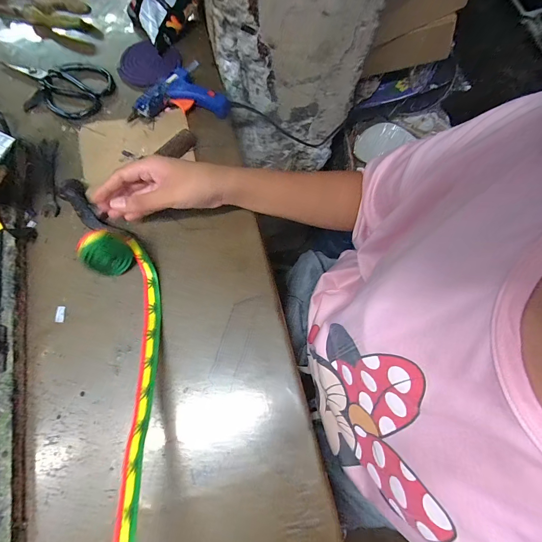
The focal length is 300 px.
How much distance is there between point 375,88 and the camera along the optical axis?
0.684m

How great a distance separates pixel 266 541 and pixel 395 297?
0.279m

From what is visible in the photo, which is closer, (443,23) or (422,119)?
(443,23)

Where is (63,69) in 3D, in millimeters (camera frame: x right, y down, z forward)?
(-326, -316, 477)

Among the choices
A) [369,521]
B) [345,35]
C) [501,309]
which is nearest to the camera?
[501,309]

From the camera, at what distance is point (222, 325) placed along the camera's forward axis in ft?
1.210

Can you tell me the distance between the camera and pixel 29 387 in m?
0.340

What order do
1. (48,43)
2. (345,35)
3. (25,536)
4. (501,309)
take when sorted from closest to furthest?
(501,309), (25,536), (345,35), (48,43)

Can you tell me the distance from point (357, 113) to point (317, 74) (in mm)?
304

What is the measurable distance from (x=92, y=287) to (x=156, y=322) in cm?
9.7

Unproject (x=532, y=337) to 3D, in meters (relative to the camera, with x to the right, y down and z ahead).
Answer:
(0.158, 0.040, 0.183)

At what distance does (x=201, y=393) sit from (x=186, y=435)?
0.148 feet

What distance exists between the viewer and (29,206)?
40.5 cm

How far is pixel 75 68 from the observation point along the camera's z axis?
48.0 centimetres

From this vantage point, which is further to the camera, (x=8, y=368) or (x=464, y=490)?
(x=8, y=368)

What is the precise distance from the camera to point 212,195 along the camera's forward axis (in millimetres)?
335

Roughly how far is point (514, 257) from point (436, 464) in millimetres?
163

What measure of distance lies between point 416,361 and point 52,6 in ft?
2.460

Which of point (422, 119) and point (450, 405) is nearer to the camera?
point (450, 405)

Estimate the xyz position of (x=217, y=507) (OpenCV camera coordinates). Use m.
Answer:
(-0.056, 0.245, 0.314)

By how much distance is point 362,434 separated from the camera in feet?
1.063

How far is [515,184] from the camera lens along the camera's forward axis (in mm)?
199

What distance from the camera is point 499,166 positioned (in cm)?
21.1
